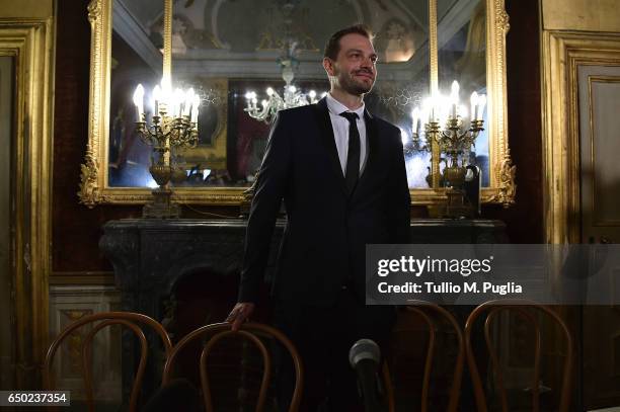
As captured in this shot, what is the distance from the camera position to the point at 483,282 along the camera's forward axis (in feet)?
8.07

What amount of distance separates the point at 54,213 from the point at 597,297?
11.0ft

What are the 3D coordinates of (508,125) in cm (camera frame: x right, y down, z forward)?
(121, -50, 279)

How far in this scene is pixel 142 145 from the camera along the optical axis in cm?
268

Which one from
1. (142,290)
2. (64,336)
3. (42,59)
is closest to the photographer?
(64,336)

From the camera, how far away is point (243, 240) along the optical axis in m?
2.30

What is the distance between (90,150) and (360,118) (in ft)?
6.06

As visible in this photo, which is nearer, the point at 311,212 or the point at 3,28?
the point at 311,212

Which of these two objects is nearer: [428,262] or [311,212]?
[311,212]

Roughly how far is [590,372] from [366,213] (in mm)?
2407

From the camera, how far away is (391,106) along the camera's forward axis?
274cm

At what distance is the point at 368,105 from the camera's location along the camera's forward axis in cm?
272

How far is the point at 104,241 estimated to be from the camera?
2.28 m

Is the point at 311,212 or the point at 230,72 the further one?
the point at 230,72

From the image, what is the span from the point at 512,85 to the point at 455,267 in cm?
126

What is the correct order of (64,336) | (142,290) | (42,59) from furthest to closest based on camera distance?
(42,59) > (142,290) > (64,336)

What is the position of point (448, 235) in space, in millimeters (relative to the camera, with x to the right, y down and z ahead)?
(708, 150, 2338)

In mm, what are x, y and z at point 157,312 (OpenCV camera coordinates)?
(-754, 526, 2260)

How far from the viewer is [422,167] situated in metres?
2.73

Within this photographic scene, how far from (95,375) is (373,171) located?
2.27m

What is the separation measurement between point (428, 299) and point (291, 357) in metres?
1.22

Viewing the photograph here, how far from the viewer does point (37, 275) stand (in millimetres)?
2676

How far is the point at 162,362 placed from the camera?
2393mm
